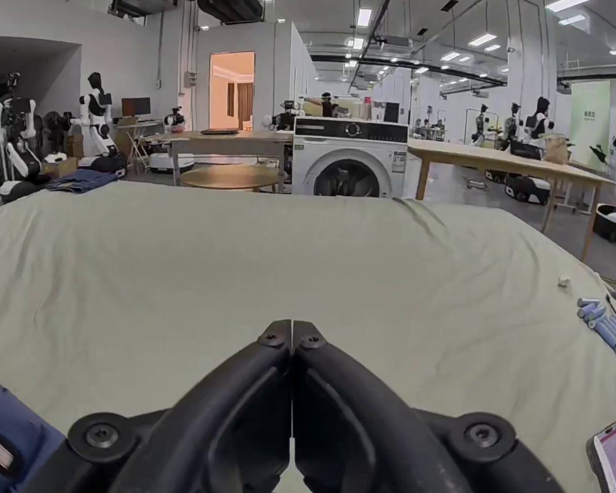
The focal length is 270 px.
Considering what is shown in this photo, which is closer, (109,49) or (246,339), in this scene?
(246,339)

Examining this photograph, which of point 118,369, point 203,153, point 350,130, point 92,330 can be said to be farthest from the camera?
point 203,153

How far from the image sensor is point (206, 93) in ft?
18.332

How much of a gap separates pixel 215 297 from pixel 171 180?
3.569 metres

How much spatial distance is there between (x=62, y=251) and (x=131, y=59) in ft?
20.036

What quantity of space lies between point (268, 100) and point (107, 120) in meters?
3.750

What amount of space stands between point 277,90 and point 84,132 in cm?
424.9

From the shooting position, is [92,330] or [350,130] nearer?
[92,330]

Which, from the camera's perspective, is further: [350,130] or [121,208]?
[350,130]

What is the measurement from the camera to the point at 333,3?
6.232 meters

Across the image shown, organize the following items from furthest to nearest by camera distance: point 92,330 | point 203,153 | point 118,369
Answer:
point 203,153 → point 92,330 → point 118,369

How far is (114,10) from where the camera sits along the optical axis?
3.188 metres

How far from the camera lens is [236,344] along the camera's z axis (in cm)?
34.4

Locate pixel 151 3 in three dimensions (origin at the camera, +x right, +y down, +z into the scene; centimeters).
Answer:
(-322.0, -485.6, 344.1)

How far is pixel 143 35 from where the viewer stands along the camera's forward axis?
4074 millimetres

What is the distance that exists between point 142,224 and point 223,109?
22.207 feet

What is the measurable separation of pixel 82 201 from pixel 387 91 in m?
8.052

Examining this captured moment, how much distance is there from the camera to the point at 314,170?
138.3cm

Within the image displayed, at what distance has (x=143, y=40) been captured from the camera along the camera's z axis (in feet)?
13.512

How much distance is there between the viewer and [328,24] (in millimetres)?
6674

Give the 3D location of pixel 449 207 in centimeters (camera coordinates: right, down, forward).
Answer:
(51.5, -12.6, 90.9)

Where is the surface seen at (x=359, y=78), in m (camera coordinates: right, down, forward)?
(1.604, -4.841, 6.915)

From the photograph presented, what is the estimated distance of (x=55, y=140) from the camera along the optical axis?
2882mm
